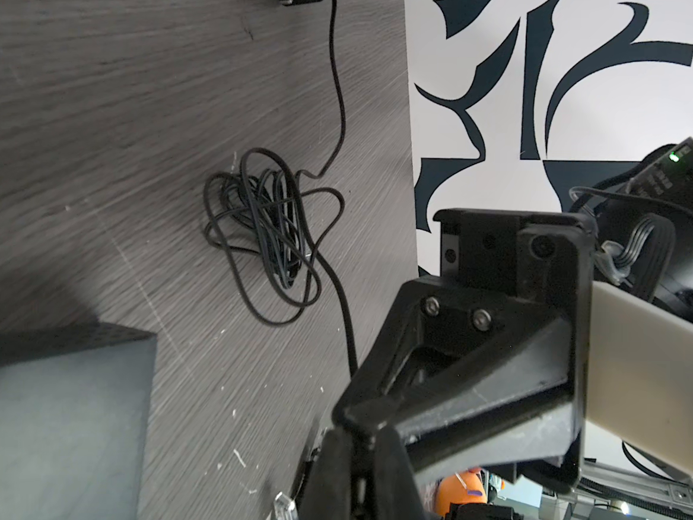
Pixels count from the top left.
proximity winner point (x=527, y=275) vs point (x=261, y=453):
point (x=527, y=275)
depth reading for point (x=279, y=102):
21.1 centimetres
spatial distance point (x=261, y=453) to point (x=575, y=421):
16.0 centimetres
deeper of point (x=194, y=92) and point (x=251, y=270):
point (x=251, y=270)
